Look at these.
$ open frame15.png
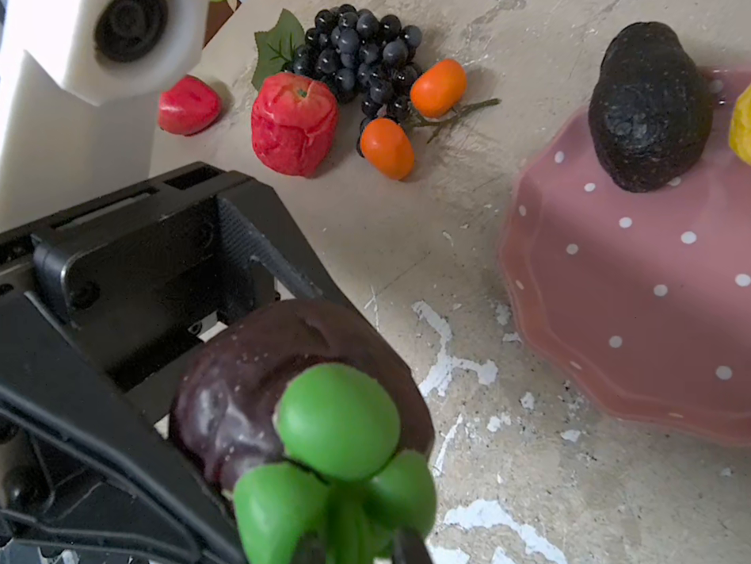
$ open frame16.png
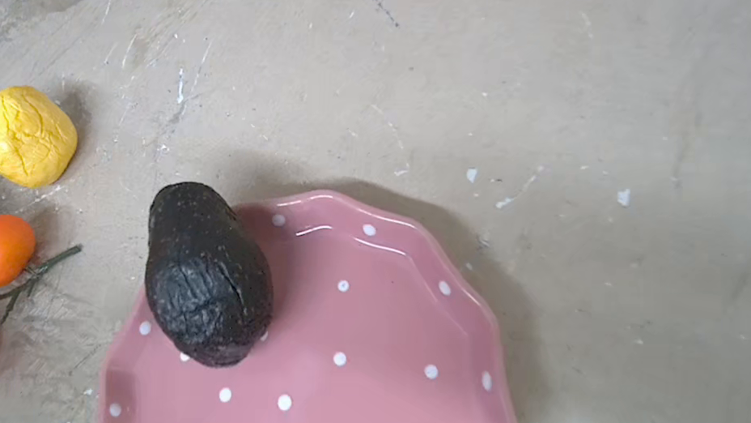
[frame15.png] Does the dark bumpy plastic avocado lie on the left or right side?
right
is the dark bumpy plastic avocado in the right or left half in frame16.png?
left
